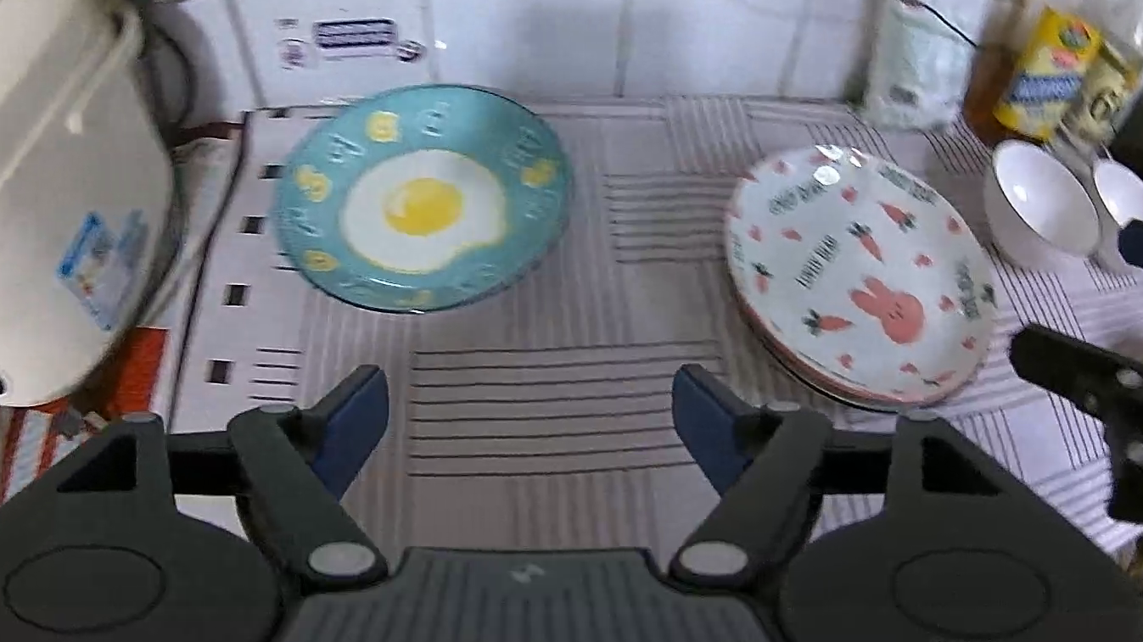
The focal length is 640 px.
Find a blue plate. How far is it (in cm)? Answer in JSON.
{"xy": [428, 197], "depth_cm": 44.0}
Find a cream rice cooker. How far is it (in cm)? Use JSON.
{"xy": [4, 170], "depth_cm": 24.2}
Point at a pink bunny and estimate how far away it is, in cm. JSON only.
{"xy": [899, 311], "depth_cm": 36.6}
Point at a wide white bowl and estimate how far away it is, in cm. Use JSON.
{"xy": [1041, 215], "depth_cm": 40.9}
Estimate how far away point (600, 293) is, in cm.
39.8
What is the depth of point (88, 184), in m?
0.313
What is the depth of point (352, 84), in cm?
49.9
